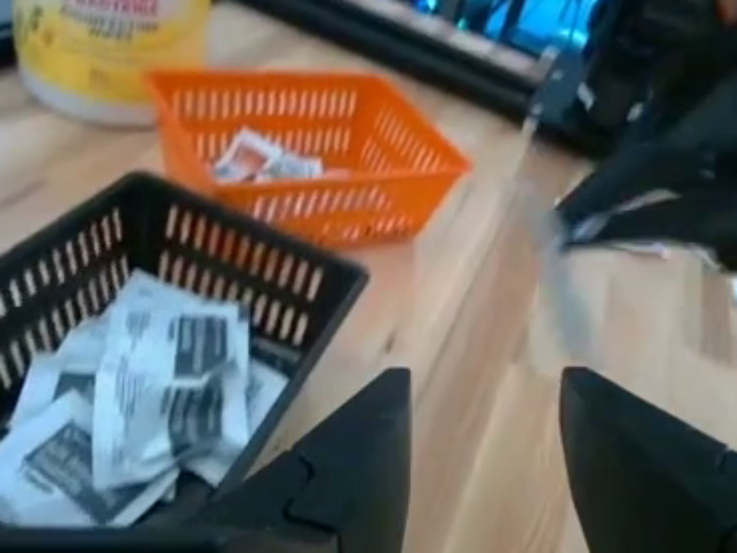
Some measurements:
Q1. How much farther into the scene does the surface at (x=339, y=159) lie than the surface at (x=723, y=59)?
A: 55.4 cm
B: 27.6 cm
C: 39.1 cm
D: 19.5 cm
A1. B

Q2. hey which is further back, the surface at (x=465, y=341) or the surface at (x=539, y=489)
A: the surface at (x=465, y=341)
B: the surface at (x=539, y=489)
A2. A

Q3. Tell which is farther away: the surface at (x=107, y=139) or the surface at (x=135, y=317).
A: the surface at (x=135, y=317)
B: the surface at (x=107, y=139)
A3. B

